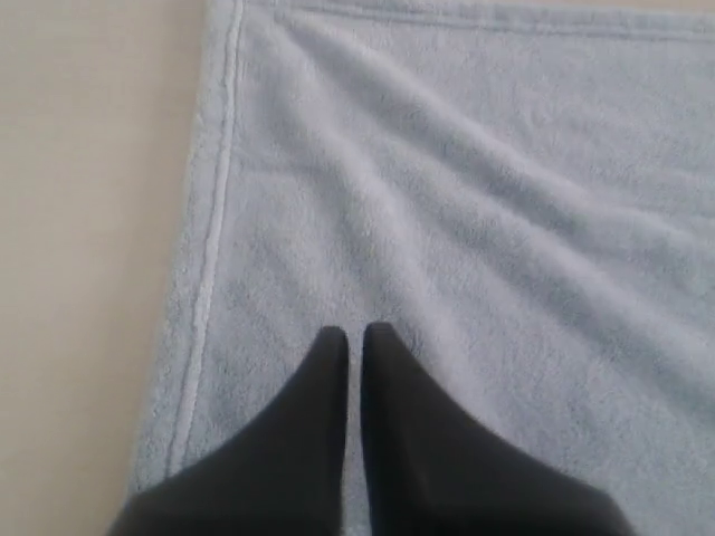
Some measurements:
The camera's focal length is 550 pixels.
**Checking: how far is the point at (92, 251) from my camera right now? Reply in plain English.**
Approximately 0.287 m.

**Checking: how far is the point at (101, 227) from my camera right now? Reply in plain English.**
Approximately 0.293 m.

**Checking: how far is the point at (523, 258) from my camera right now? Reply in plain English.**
Approximately 0.292 m.

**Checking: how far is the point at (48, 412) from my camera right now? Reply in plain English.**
Approximately 0.253 m.

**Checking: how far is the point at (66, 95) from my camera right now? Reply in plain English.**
Approximately 0.330 m.

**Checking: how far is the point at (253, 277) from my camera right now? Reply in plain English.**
Approximately 0.281 m.

